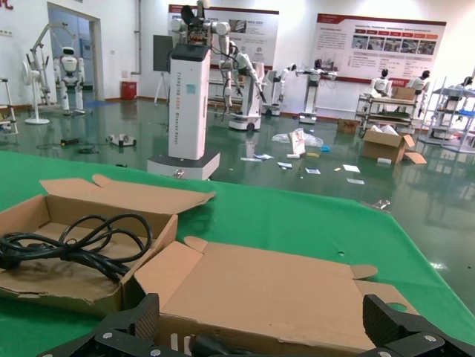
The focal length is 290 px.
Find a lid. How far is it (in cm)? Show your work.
Pixel: (82, 189)
Opposite edges: (41, 180), (200, 205)
Apparent size = sqrt((200 - 41)**2 + (205 - 180)**2) = 161 px
True size ~ 30.9 cm
Distance = focal length * true size / apparent size = 290 * 30.9 / 161 = 55.7 cm
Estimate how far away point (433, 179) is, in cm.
382.7
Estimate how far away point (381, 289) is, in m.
0.397
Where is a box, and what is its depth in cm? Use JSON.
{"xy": [75, 286], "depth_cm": 37.9}
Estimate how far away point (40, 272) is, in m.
0.396
